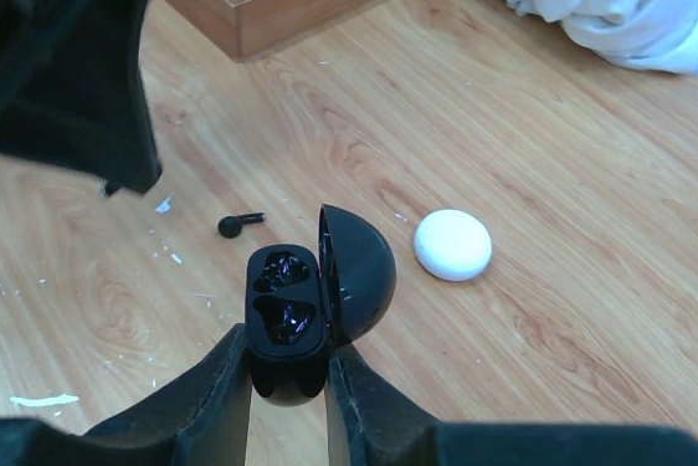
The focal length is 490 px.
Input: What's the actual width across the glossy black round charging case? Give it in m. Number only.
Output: 0.046
